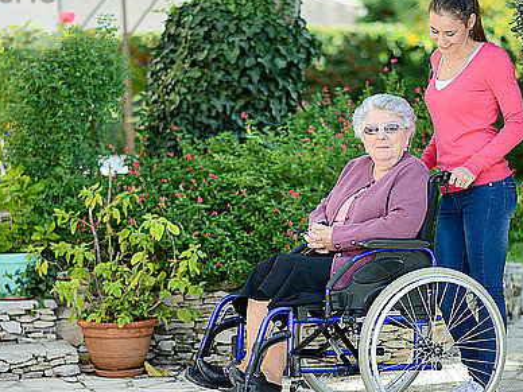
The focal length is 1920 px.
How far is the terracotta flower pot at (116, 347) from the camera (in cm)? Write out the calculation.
Opposite edges: (77, 323), (157, 323)
True size ≈ 37.2 cm
Size in the image = 157 - 77 = 80 px
Distance from the camera = focal length × true size / size in the image = 1920 × 37.2 / 80 = 892.8 cm
